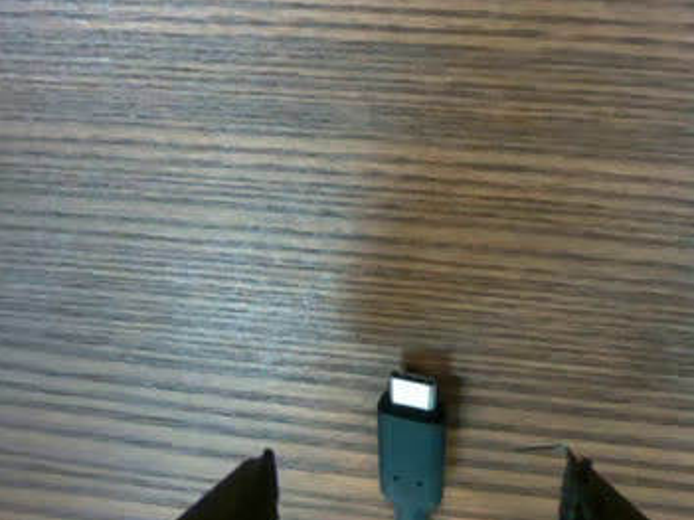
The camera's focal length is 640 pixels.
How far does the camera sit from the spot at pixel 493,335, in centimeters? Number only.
10.5

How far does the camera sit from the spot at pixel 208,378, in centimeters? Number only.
12.4

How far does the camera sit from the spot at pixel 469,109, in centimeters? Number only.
8.7

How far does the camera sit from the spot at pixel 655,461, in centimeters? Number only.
11.1

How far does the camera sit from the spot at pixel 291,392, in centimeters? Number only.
12.1

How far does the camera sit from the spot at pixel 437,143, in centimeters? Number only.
9.1

